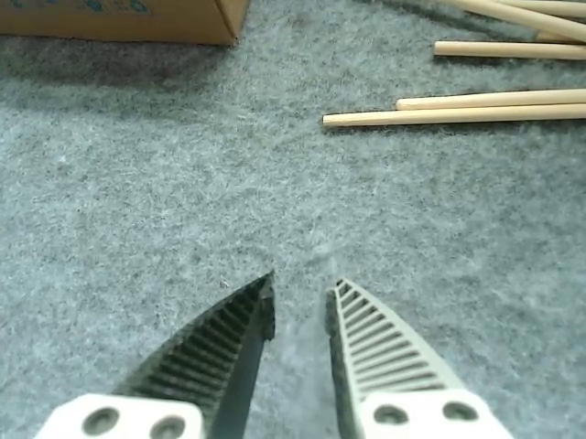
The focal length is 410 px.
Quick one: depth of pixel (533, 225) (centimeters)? 15.3 cm.
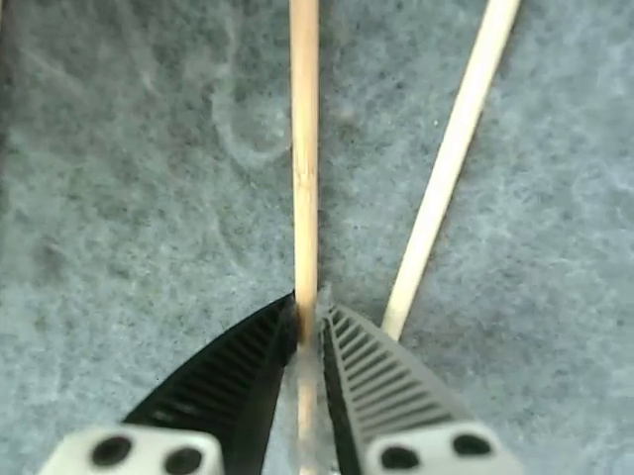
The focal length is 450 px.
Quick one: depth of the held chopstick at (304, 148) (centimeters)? 10.0 cm.
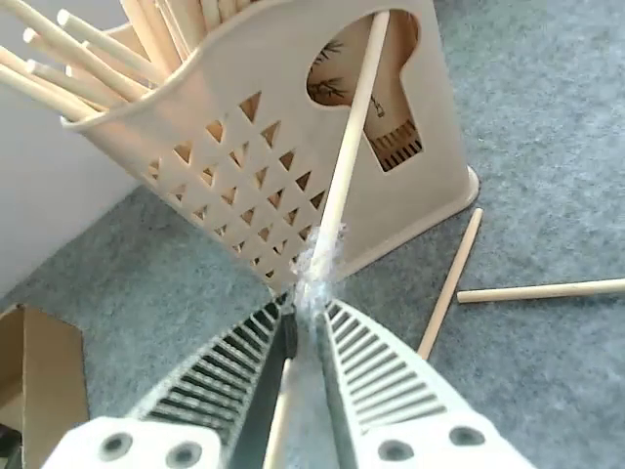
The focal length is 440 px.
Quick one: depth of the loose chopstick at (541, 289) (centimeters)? 20.9 cm.
